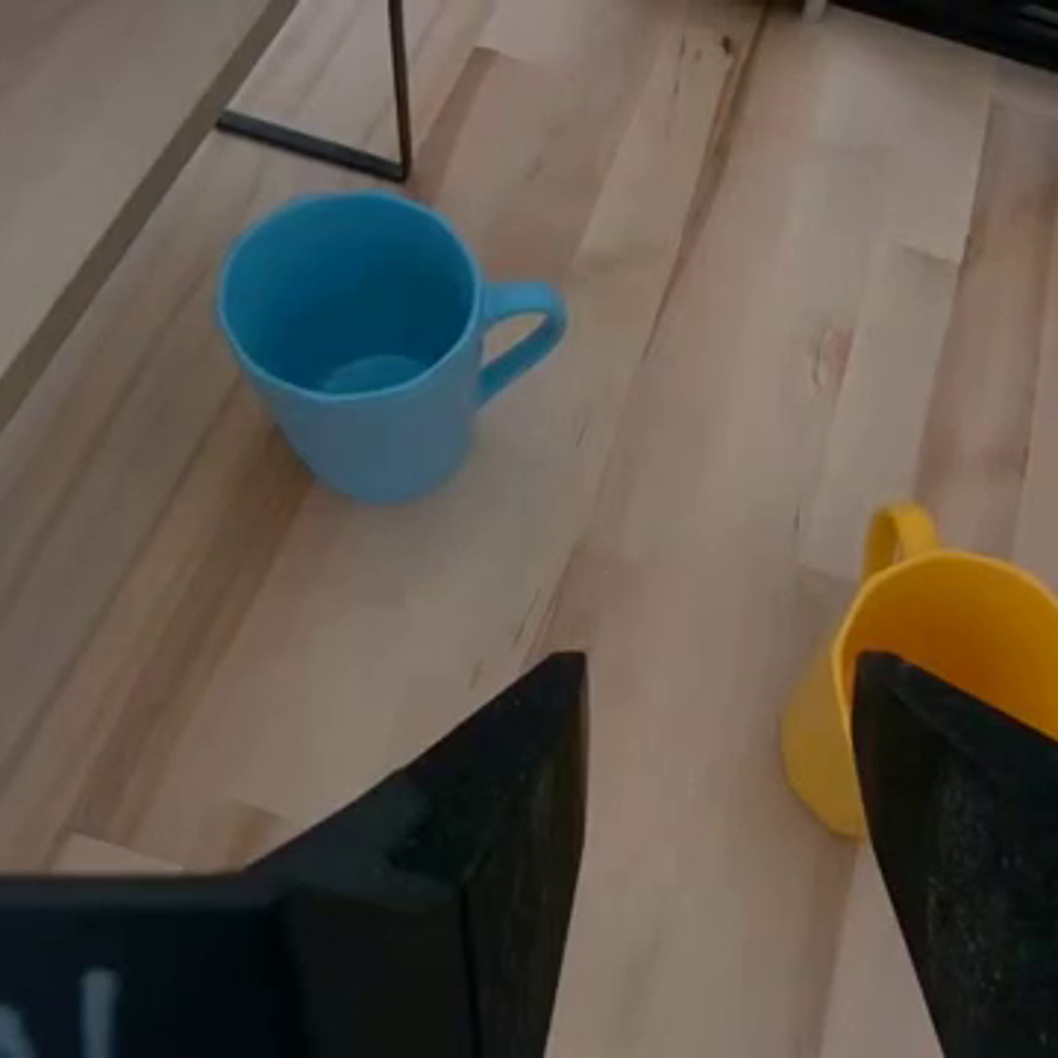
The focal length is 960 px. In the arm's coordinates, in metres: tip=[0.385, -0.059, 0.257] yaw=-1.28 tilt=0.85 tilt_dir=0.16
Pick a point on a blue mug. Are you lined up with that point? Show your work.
Blue mug: at (362, 339)
Spot straight below the gripper: (572, 938)
Offset right in the image ≈ -0.098 m
Offset up in the image ≈ 0.224 m
Image right, in the arm's axes = (cos(yaw), sin(yaw)) = (cos(-1.28), sin(-1.28)) = (0.287, -0.958)
Image up, in the arm's axes = (-sin(yaw), cos(yaw)) = (0.958, 0.287)
Move = offset right × image right + offset up × image up = -0.098 × (0.287, -0.958) + 0.224 × (0.958, 0.287) = (0.186, 0.158) m
Goal = tip + move = (0.385, -0.059) + (0.186, 0.158) = (0.571, 0.099) m
Length of the move = √(0.186² + 0.158²) = 0.244 m
Lined up (within 0.02 m)? 0.244 ≥ 0.02, so no
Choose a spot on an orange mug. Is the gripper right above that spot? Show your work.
Orange mug: at (1018, 653)
Spot straight below the gripper: (572, 938)
Offset right in the image ≈ 0.143 m
Offset up in the image ≈ 0.084 m
Image right, in the arm's axes = (cos(yaw), sin(yaw)) = (cos(-1.28), sin(-1.28)) = (0.287, -0.958)
Image up, in the arm's axes = (-sin(yaw), cos(yaw)) = (0.958, 0.287)
Move = offset right × image right + offset up × image up = 0.143 × (0.287, -0.958) + 0.084 × (0.958, 0.287) = (0.122, -0.113) m
Goal = tip + move = (0.385, -0.059) + (0.122, -0.113) = (0.507, -0.172) m
Length of the move = √(0.122² + (-0.113)²) = 0.166 m
Lined up (within 0.02 m)? 0.166 ≥ 0.02, so no
